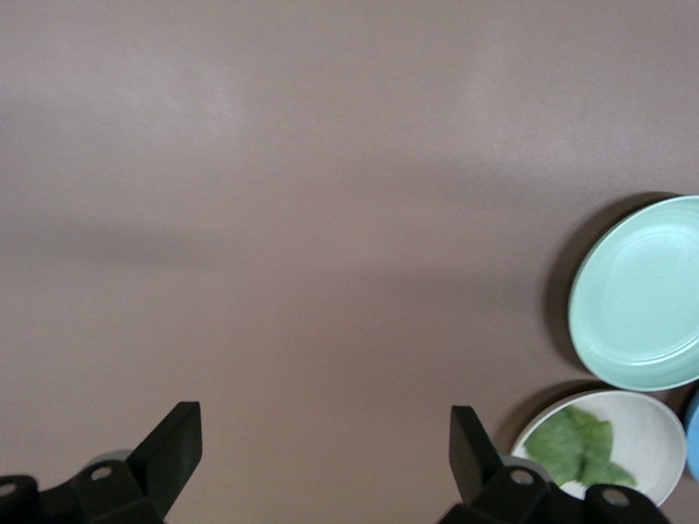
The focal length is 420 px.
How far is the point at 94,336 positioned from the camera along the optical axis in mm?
400

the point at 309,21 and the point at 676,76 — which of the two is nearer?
the point at 309,21

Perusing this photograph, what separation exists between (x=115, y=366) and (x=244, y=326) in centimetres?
13.4

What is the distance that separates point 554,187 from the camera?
38.4 centimetres

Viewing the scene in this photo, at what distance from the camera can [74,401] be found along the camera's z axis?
0.42m

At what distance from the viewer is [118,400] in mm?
422

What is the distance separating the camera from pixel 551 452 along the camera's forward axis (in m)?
0.45

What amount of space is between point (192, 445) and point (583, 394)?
41.2 centimetres

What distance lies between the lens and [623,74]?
36.0cm

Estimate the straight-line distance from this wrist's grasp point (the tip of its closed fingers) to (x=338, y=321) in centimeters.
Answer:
24.7

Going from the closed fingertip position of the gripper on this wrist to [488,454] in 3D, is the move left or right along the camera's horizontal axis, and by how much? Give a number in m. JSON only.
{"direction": "right", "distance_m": 0.048}

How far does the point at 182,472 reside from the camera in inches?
5.38

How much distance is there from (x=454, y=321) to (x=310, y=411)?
0.572 feet

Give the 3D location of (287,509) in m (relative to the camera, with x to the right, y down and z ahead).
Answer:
(-0.073, 0.273, 0.474)

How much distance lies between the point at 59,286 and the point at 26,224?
60 mm

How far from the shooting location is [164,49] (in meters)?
0.33

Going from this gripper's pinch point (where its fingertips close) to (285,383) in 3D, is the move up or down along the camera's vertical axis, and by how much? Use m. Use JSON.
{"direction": "down", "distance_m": 0.056}

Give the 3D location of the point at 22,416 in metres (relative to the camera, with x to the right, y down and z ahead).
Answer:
(-0.331, 0.150, 0.421)

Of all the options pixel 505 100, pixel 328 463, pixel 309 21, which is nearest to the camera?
pixel 309 21

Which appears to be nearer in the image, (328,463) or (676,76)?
(676,76)

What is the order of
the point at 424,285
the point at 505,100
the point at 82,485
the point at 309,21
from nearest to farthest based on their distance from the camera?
the point at 82,485 → the point at 309,21 → the point at 505,100 → the point at 424,285

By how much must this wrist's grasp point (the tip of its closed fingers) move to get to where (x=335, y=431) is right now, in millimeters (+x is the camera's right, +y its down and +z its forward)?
(-8, 113, 283)

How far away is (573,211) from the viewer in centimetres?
39.2

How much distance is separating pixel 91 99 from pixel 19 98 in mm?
56

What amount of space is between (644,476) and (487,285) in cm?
30.5

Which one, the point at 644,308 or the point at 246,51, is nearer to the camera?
the point at 246,51

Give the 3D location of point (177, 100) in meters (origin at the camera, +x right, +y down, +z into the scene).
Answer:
(-0.144, -0.136, 0.345)
